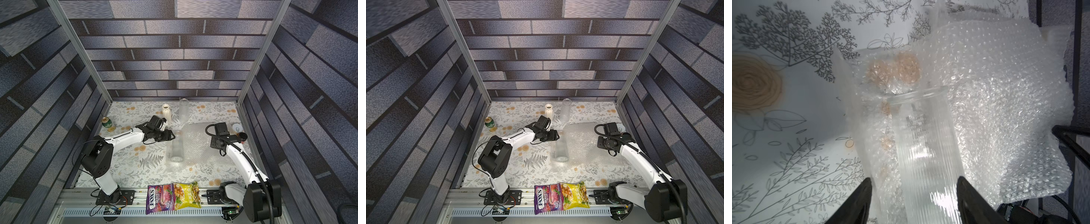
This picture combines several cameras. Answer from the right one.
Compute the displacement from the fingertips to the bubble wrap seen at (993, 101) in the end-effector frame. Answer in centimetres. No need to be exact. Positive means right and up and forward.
+12, +2, +10
